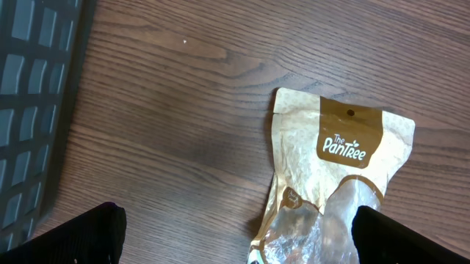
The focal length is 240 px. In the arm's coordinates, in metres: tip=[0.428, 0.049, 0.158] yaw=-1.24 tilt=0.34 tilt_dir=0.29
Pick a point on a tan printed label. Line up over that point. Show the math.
Tan printed label: pixel (351, 129)
Going straight down, the gripper lands at: (233, 146)
Offset right in the picture: about 0.112 m
Offset up in the picture: about 0.023 m
Picture right, in the arm's axes = (cos(yaw), sin(yaw)) = (cos(-1.24), sin(-1.24)) = (0.325, -0.946)
Picture up, in the arm's axes = (-sin(yaw), cos(yaw)) = (0.946, 0.325)
Move = offset right * picture right + offset up * picture up = 0.112 * (0.325, -0.946) + 0.023 * (0.946, 0.325) = (0.058, -0.098) m
New position = tip + move = (0.428, 0.049) + (0.058, -0.098) = (0.486, -0.049) m
Length of the move = sqrt(0.058^2 + (-0.098)^2) = 0.114 m
Lined up before moving (within 0.02 m)? 0.114 >= 0.02, so no
